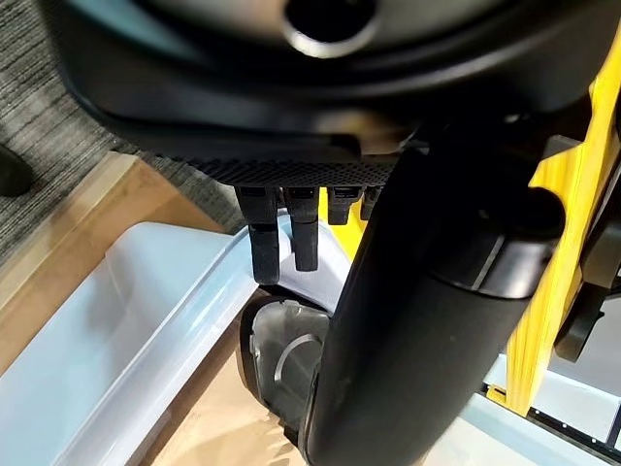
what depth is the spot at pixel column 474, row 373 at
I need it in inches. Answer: ~2.7 inches
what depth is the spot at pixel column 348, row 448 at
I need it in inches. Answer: ~3.4 inches
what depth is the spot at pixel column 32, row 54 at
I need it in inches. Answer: ~16.3 inches
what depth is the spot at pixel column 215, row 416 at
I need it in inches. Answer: ~11.7 inches
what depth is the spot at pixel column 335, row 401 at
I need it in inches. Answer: ~3.3 inches
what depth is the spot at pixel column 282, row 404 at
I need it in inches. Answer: ~12.1 inches
